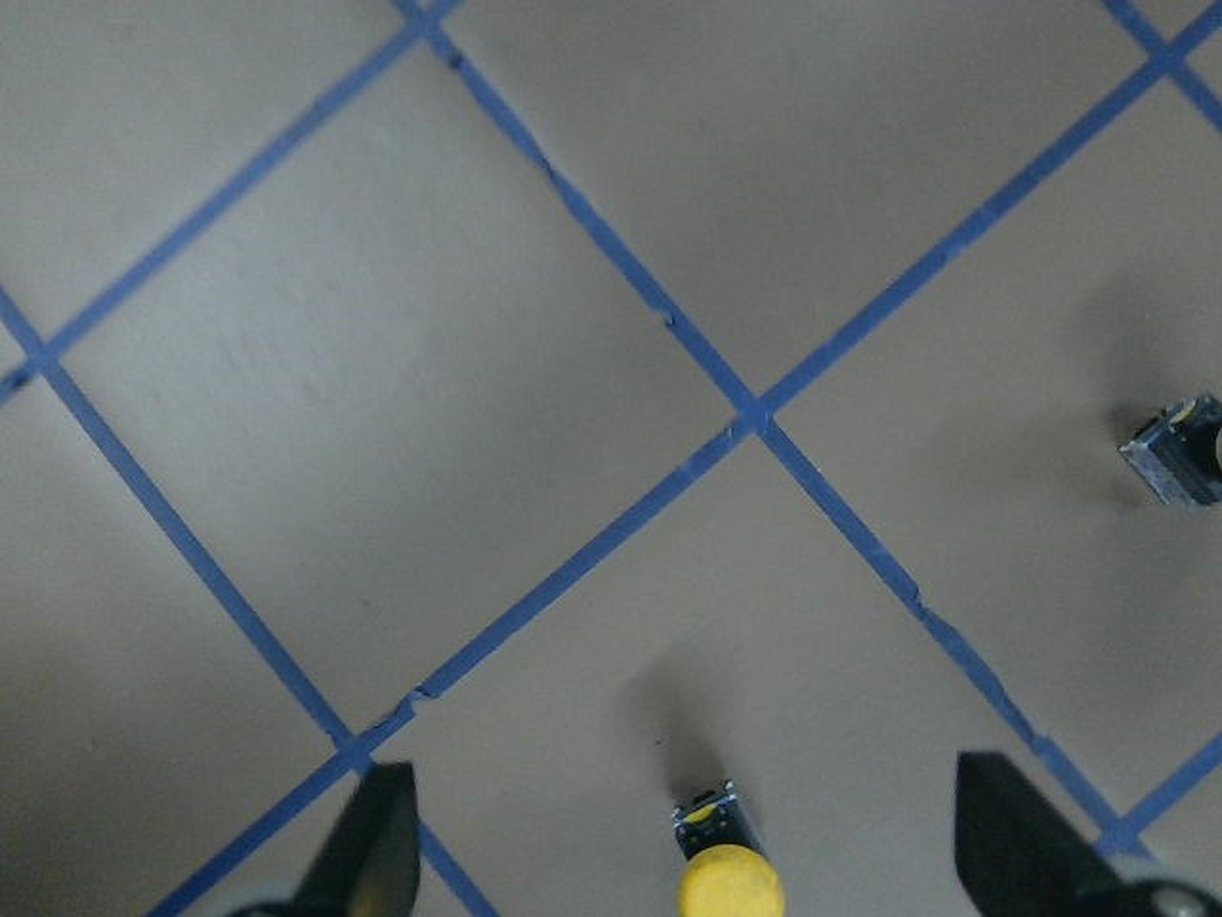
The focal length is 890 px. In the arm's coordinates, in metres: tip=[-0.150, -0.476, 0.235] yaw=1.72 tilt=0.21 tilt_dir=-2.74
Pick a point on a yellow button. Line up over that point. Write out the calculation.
Yellow button: at (732, 879)
Spot straight below the gripper: (674, 637)
Gap right in the image ≈ 0.018 m
Gap up in the image ≈ -0.082 m
Image right, in the arm's axes = (cos(yaw), sin(yaw)) = (cos(1.72), sin(1.72)) = (-0.149, 0.989)
Image up, in the arm's axes = (-sin(yaw), cos(yaw)) = (-0.989, -0.149)
Move = gap right × image right + gap up × image up = 0.018 × (-0.149, 0.989) + (-0.082) × (-0.989, -0.149) = (0.078, 0.030) m
Goal = tip + move = (-0.150, -0.476) + (0.078, 0.030) = (-0.072, -0.446) m
Distance to move = √(0.078² + 0.030²) = 0.084 m
Lined up before the move (within 0.02 m)? 0.084 ≥ 0.02, so no
